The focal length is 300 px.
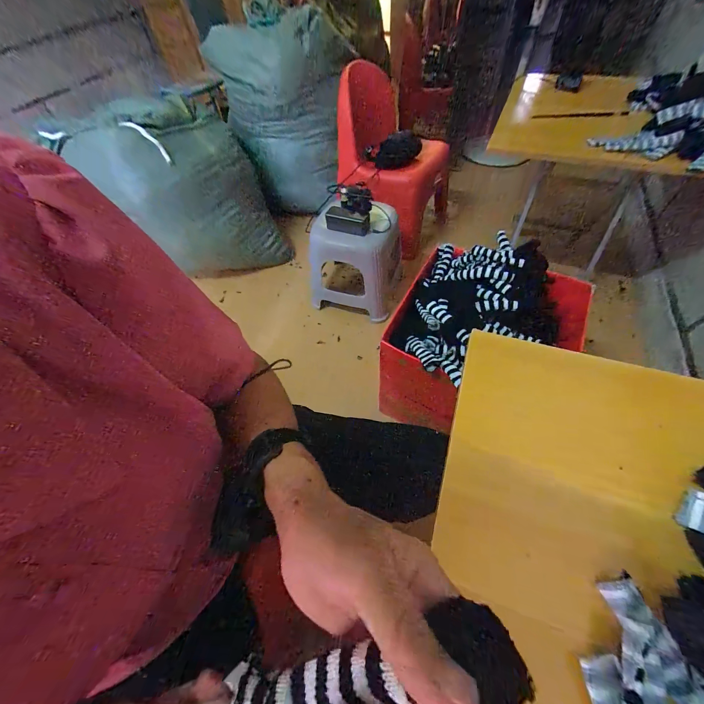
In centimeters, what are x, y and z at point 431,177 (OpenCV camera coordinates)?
(33.4, -73.6, 124.9)

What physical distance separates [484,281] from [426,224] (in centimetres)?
113.0

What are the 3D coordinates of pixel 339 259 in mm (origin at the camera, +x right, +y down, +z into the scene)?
(-41, -307, 991)

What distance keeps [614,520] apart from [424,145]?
1.32 m

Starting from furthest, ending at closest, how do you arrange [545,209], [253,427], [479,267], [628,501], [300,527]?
[545,209]
[479,267]
[628,501]
[253,427]
[300,527]

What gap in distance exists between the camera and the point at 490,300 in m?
0.59

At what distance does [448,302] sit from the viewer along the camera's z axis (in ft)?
2.07

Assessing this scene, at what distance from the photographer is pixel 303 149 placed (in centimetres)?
135.2

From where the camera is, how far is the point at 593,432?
0.33 metres

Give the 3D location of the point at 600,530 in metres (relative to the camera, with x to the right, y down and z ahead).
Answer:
(0.242, 0.174, 0.289)

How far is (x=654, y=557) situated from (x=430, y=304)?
0.48 m

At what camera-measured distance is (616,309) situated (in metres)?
1.06

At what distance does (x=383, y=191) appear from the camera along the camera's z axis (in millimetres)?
1312

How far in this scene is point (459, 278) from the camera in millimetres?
646

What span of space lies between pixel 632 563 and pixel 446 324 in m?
0.41

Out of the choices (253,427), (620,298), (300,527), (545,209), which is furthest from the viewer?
(545,209)

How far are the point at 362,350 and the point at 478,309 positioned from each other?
51.9cm

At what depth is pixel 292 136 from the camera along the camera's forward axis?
1.33 meters

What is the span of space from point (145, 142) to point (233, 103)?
0.55 m

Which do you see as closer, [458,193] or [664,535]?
[664,535]

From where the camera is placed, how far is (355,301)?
106.7cm

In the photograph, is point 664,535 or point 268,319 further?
point 268,319

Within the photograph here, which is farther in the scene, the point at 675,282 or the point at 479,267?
the point at 675,282
